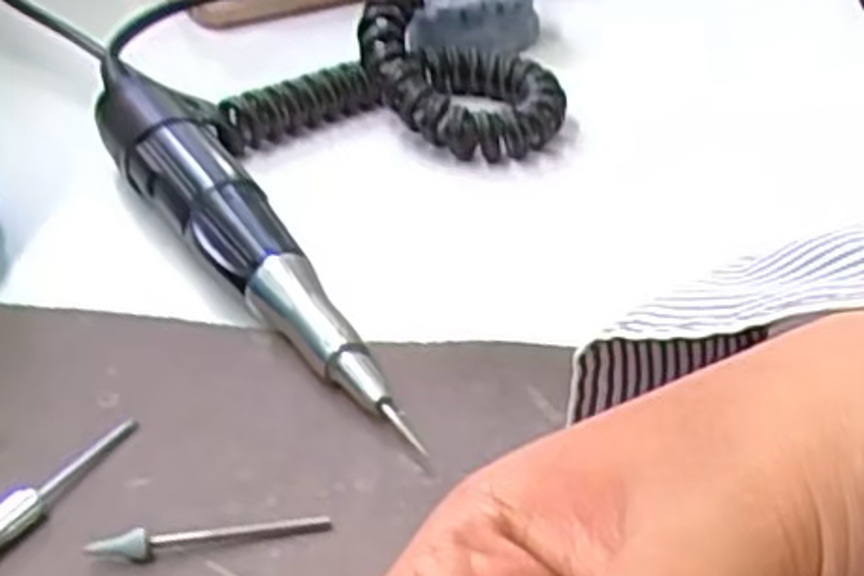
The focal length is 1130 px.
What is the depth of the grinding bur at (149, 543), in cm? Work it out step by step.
Endpoints: (85, 546), (329, 530)
Physical span ~ 5.1 cm
Span in pixels = sqrt((329 - 85)**2 + (546 - 530)**2) = 245 px
Distance = focal length * physical span / span in pixels = 1130 * 5.1 / 245 = 23.5 cm
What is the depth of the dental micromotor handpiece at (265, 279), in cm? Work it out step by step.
Endpoints: (96, 102), (424, 448)
Physical span ~ 13.2 cm
Span in pixels = sqrt((424 - 96)**2 + (448 - 102)**2) = 477 px
Distance = focal length * physical span / span in pixels = 1130 * 13.2 / 477 = 31.3 cm
